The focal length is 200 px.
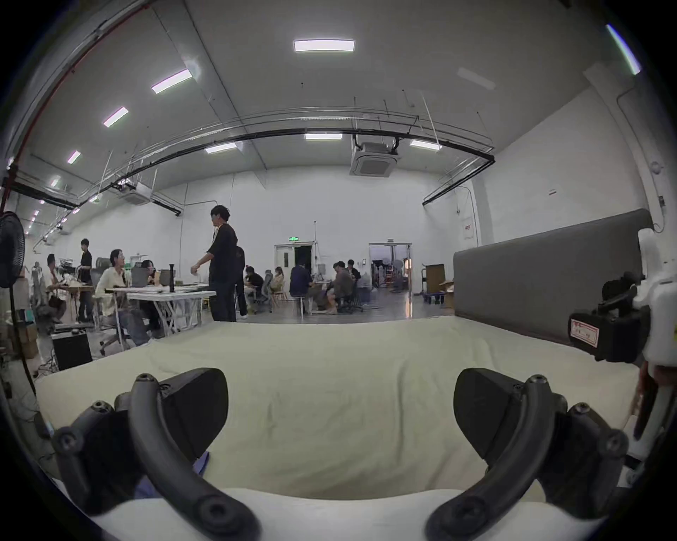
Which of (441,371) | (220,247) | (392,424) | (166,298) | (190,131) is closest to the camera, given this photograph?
(392,424)

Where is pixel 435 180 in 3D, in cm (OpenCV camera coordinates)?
(424.8, -397.1, 758.1)

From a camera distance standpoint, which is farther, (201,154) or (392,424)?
(201,154)

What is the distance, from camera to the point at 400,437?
1.002 feet

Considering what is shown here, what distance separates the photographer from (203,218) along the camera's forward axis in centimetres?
686.2

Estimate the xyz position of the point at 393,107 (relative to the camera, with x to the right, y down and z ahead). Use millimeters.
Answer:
(1453, -4359, 4051)

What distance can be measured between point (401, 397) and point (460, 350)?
43.5 cm

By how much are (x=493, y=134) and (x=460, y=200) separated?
11.322 feet

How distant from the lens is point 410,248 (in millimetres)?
7507

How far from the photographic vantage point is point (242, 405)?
0.410 m

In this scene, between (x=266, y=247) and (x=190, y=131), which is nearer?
(x=190, y=131)

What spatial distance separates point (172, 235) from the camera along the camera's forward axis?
6719mm

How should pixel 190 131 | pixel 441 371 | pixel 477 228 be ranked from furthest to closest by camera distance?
pixel 477 228 → pixel 190 131 → pixel 441 371

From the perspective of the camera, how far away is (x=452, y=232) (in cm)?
755.6

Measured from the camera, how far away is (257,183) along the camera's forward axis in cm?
714.6

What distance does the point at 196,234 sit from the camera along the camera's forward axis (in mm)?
6810

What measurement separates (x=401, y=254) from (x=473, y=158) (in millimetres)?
4937

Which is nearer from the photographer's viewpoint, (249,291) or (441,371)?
(441,371)

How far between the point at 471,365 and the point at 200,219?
9.163m

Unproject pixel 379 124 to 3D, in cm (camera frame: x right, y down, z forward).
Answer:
(115.4, -420.9, 470.1)

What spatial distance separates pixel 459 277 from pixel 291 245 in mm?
6472

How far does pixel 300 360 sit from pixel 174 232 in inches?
371.38

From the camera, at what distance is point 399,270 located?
7630 millimetres
